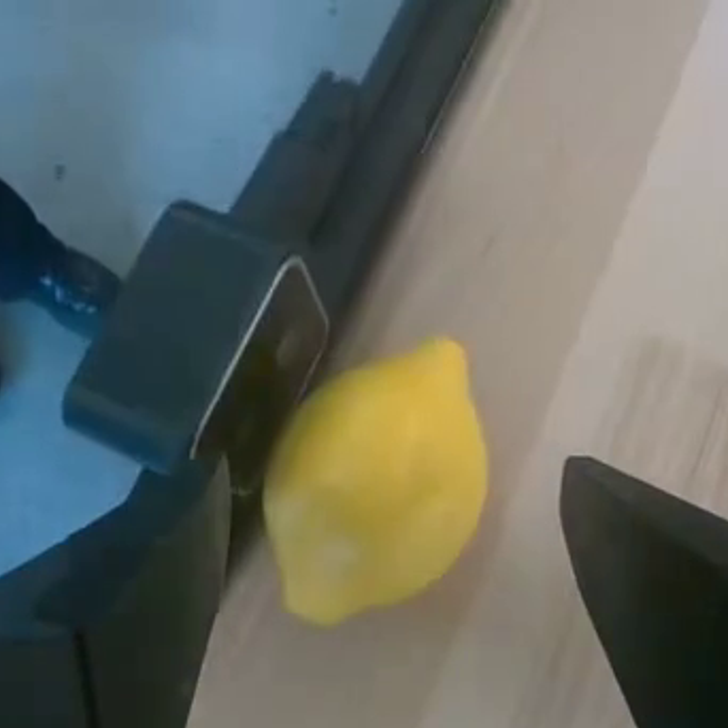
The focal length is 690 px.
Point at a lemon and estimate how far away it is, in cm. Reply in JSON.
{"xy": [375, 480], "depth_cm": 13.0}
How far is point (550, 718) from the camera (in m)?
0.15
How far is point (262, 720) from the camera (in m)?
0.15
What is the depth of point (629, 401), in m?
0.16
